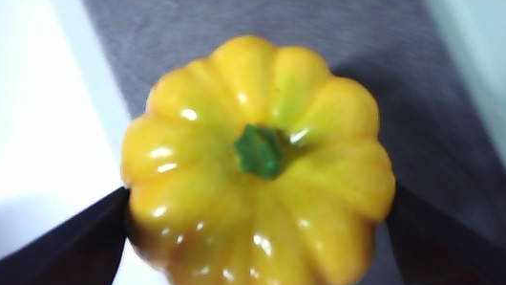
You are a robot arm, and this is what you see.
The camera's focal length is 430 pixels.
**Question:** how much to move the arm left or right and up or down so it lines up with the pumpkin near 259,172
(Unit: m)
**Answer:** 0.000 left, then 0.020 up

